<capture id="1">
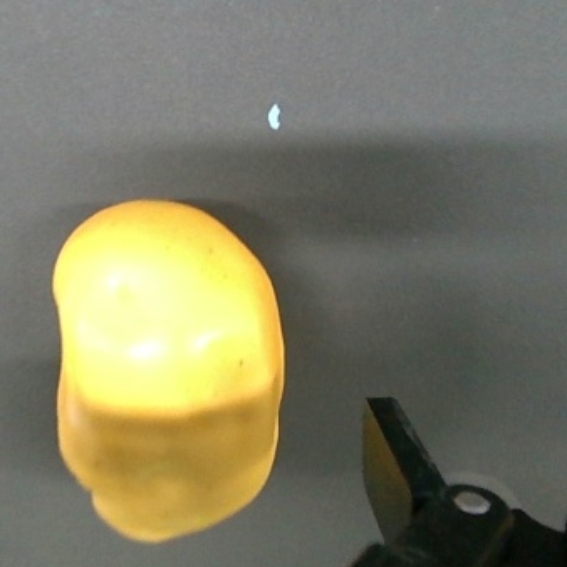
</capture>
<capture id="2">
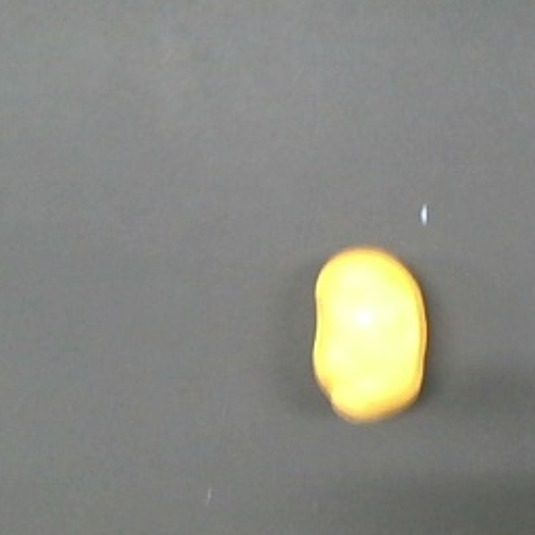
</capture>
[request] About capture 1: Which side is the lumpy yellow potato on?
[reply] Left.
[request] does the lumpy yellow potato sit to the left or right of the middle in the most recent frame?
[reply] Right.
